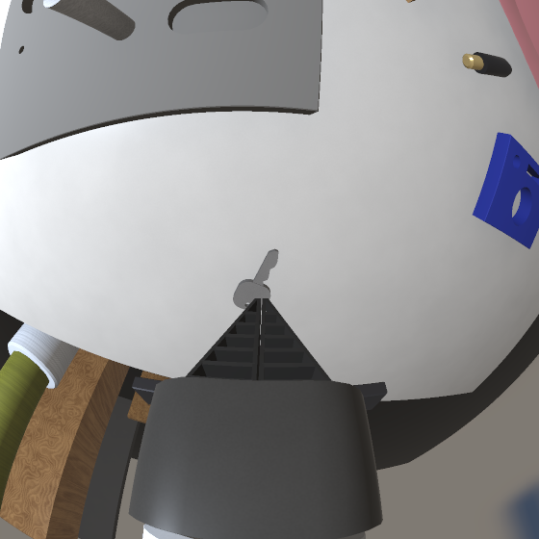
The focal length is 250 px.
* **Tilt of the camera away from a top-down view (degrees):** 30
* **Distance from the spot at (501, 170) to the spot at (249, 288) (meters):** 0.203
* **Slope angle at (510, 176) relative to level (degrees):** 0
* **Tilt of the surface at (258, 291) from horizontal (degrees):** 1
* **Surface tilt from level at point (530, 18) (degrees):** 0
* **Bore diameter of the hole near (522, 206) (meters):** 0.035
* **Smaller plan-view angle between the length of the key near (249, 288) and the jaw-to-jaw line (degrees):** 65
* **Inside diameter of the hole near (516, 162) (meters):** 0.011
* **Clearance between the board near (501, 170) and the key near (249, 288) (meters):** 0.153
